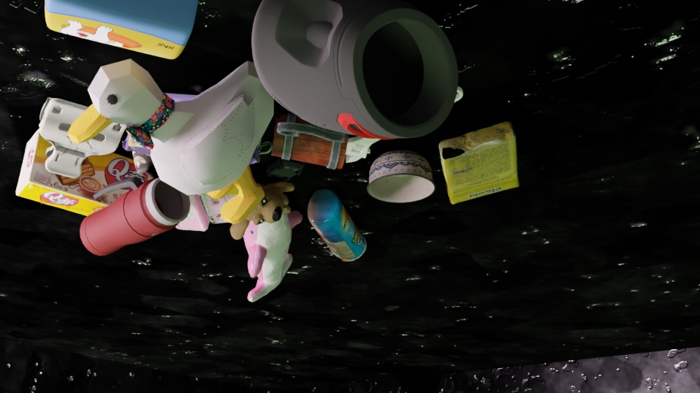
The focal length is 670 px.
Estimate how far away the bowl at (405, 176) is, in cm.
115.7
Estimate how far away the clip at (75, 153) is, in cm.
107.9
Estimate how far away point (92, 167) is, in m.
1.147
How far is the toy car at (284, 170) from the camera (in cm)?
117.5
